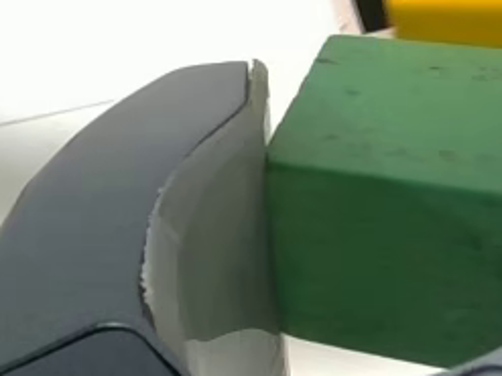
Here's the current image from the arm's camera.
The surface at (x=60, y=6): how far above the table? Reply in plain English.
Relative to the table, the height of the surface at (x=60, y=6) is 0 cm.
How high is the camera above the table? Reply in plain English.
The camera is 24 cm above the table.
